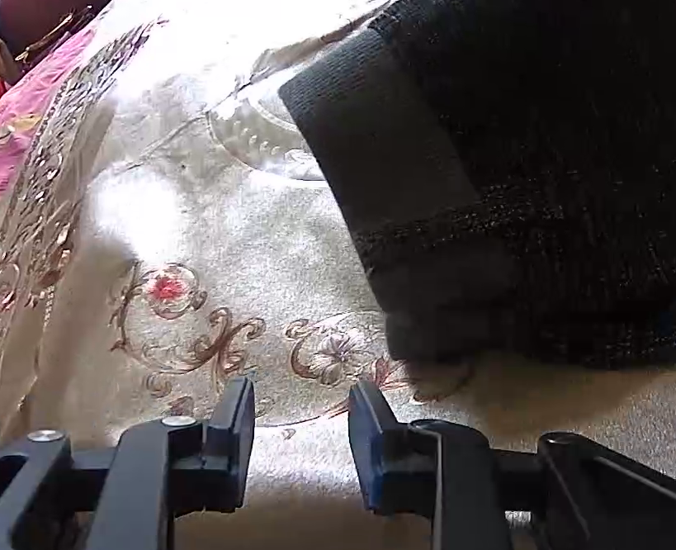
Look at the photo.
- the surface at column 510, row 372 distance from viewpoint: 6.4in
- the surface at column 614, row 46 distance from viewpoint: 6.4in
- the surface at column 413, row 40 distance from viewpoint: 7.1in
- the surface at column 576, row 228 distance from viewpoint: 6.1in
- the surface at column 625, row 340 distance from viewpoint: 5.7in
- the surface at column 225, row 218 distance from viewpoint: 11.4in
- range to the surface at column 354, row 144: 7.2in
